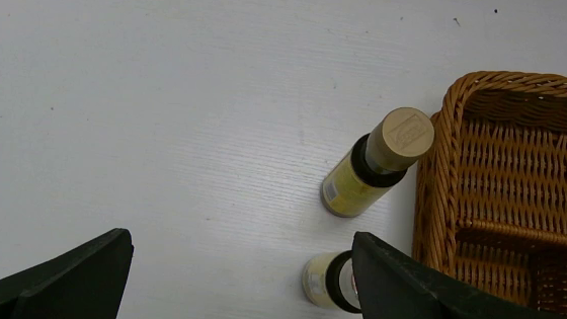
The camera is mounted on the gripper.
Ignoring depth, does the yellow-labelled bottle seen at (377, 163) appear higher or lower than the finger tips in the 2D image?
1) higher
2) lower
1
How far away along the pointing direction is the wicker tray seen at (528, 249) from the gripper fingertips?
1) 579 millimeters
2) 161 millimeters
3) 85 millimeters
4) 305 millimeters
3
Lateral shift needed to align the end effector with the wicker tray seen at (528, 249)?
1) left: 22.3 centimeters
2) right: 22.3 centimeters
2
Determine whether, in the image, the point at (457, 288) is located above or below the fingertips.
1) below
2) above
1
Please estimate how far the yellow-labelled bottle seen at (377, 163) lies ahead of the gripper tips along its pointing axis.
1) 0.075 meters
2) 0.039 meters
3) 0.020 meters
1
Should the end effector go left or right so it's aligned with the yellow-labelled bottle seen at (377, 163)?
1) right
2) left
1
